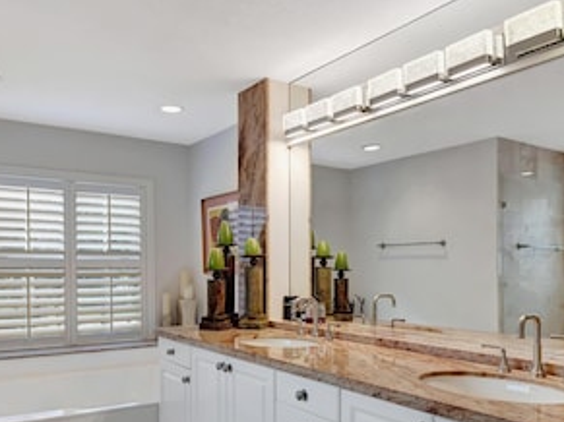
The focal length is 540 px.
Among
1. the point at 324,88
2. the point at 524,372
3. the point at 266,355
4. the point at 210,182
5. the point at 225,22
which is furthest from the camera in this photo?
the point at 210,182

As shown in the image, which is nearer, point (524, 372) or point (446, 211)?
point (524, 372)

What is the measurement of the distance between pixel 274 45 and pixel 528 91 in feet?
4.02

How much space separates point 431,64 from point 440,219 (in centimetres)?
66

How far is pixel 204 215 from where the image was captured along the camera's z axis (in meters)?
4.53

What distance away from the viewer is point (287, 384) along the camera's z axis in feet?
6.34

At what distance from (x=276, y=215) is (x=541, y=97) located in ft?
5.05

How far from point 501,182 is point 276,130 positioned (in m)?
1.42

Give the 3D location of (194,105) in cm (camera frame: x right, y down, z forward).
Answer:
(-58, -68, 368)

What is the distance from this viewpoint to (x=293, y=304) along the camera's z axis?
2.95 metres

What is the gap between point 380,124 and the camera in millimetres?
2704

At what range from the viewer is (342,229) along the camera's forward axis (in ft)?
9.48

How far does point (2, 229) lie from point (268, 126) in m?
2.21

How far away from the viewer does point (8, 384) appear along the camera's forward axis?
11.6ft

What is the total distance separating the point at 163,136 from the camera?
4530mm

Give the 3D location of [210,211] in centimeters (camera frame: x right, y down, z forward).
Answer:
(-58, 3, 444)

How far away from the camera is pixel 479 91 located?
2.22m

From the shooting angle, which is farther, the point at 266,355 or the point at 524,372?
the point at 266,355

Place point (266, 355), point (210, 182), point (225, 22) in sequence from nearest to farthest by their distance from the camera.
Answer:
point (266, 355) < point (225, 22) < point (210, 182)

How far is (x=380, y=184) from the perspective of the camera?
2701 millimetres

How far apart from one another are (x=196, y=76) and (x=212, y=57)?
297 mm

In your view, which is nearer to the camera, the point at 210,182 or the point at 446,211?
the point at 446,211

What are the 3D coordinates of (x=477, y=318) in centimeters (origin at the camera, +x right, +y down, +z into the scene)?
(79, 44, 212)
